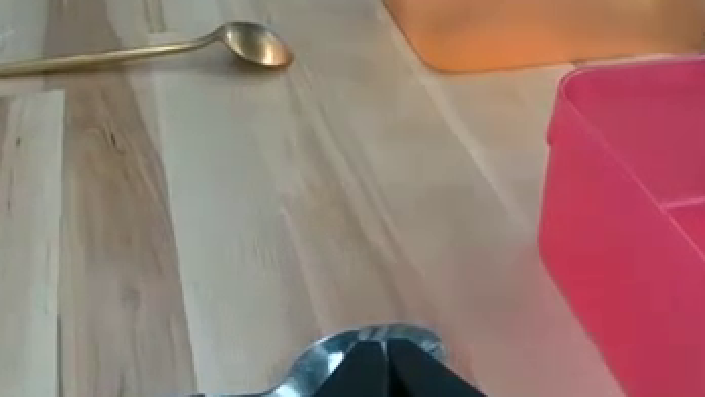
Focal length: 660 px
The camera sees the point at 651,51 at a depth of 385 mm.
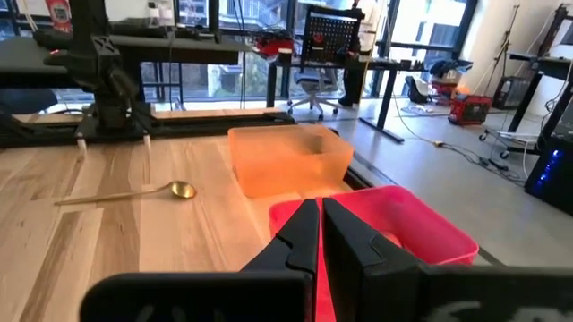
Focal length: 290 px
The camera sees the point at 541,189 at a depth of 2290 mm.
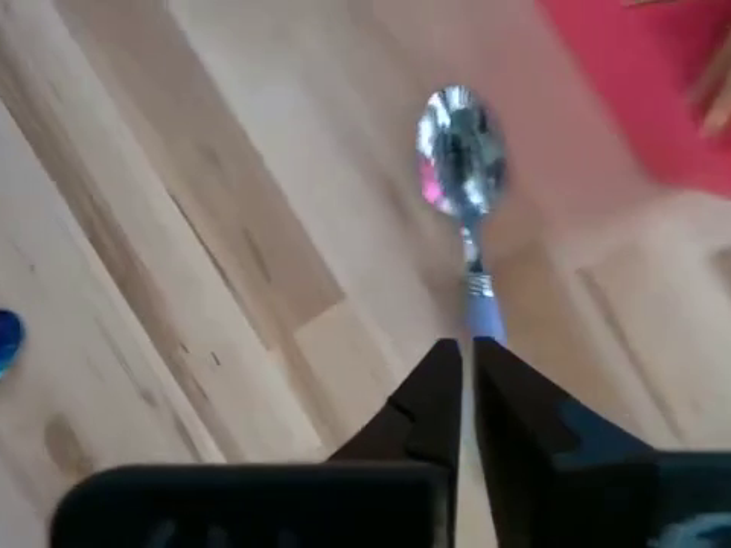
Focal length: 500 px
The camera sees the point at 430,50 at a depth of 205 mm.
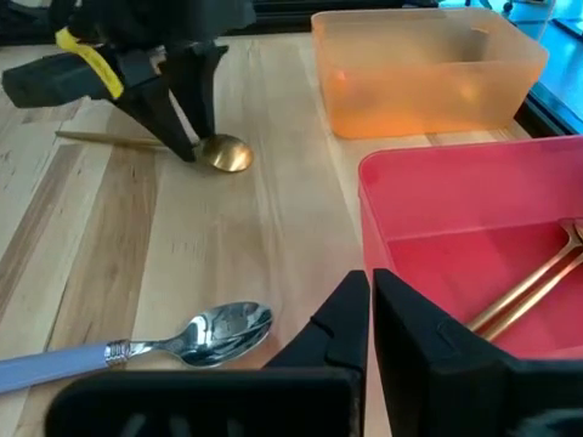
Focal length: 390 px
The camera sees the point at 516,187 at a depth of 241 mm.
